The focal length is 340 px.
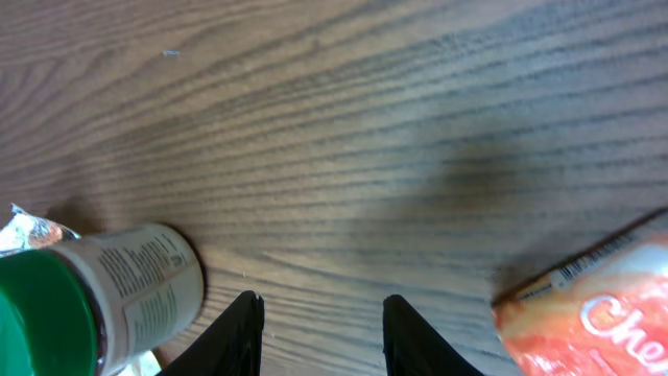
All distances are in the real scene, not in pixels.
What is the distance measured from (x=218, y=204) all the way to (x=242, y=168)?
0.026 metres

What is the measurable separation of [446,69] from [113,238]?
0.568 ft

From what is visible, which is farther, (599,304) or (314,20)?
(314,20)

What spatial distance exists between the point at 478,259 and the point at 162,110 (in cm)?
18.5

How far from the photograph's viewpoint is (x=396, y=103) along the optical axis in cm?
14.6

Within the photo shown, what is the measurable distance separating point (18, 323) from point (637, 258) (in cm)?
20.6

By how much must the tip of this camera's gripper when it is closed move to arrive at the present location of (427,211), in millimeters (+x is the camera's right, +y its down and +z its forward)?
(41, -24, 50)

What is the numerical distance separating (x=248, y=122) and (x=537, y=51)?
130mm

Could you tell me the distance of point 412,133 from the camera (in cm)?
14.4

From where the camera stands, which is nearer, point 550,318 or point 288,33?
point 550,318

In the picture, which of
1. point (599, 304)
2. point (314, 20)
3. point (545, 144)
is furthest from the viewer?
point (314, 20)

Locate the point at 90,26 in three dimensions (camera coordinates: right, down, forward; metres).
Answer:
(-0.153, -0.102, 0.213)

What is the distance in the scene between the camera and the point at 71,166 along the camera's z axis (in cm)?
23.3

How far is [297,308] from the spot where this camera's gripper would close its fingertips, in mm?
85

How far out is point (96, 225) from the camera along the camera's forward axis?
0.748 ft

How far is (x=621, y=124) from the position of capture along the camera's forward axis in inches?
4.61

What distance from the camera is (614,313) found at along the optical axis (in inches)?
3.96

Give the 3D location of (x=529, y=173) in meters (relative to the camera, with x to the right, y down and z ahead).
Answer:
(0.076, -0.005, 0.129)

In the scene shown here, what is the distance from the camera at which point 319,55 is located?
0.157m

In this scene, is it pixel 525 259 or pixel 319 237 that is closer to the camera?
pixel 525 259

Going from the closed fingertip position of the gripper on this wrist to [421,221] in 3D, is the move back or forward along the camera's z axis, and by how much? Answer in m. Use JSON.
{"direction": "forward", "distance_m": 0.051}

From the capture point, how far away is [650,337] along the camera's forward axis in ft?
0.316

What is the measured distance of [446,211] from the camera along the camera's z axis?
0.142 metres

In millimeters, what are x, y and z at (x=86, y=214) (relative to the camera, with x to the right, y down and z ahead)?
(-169, 19, 231)

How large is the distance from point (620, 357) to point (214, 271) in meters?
0.178

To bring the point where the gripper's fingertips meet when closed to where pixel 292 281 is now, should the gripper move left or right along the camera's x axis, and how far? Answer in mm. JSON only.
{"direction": "left", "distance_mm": 19}

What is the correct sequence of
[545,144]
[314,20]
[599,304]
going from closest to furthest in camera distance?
[599,304] < [545,144] < [314,20]
